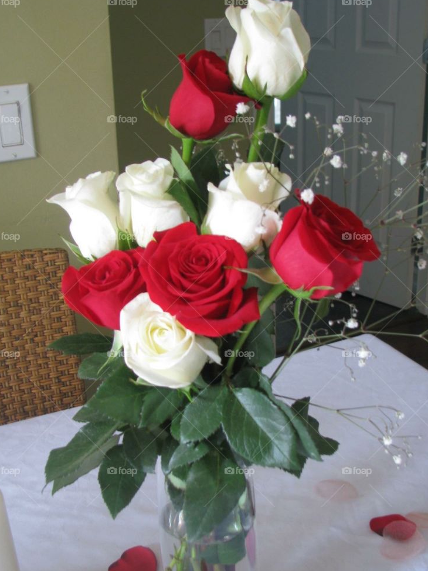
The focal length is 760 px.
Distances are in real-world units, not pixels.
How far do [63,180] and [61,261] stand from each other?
250 millimetres

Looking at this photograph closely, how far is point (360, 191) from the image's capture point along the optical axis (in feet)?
9.60

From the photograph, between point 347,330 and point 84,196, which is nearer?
point 84,196

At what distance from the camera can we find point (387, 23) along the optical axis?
8.66ft

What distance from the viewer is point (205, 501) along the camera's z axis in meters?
0.57

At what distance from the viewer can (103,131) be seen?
141 cm

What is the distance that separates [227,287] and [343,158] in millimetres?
2475

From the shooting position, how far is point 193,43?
2320 millimetres

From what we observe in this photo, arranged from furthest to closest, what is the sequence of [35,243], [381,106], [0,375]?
[381,106], [35,243], [0,375]

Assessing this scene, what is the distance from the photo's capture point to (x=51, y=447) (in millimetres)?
977

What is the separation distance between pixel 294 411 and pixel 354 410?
456mm

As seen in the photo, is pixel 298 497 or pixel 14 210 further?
pixel 14 210

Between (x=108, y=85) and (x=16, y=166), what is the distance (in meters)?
0.22

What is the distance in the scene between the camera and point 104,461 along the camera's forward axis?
62cm

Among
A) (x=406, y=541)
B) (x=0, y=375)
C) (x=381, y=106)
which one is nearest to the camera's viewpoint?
(x=406, y=541)

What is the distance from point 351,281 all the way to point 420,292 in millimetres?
2406

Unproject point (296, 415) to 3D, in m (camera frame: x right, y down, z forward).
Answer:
(0.06, 0.10, 0.58)

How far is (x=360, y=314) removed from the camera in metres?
2.92

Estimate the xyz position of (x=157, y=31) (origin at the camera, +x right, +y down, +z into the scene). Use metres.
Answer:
(-0.17, -0.76, 2.31)

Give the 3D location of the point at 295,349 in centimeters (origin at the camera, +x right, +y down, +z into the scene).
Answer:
(7, 5, 63)

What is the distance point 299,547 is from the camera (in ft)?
2.60

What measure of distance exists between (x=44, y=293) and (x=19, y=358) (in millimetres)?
112

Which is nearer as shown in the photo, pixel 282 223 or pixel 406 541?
pixel 282 223
